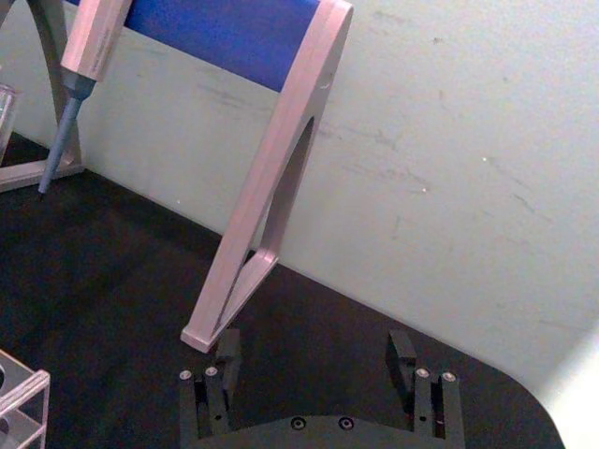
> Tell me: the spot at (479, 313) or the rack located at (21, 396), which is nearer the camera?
the rack located at (21, 396)
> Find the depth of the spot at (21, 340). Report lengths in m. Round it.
0.25 metres
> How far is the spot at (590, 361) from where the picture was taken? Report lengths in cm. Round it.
39 centimetres
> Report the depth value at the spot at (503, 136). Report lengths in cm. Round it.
34 centimetres
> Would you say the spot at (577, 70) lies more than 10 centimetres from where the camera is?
yes
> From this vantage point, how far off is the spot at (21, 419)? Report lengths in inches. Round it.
7 inches
